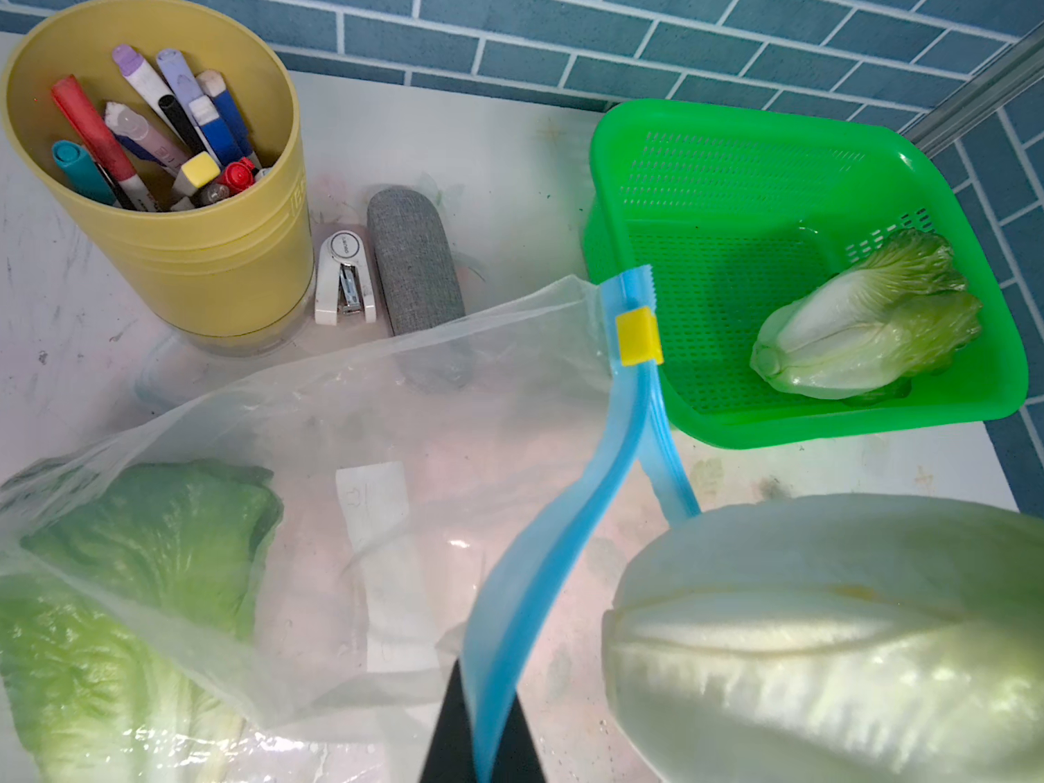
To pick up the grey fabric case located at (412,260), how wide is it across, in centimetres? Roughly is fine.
6 cm.
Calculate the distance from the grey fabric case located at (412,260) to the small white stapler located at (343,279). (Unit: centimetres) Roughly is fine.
5 cm.
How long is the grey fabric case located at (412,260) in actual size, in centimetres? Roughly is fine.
12 cm.
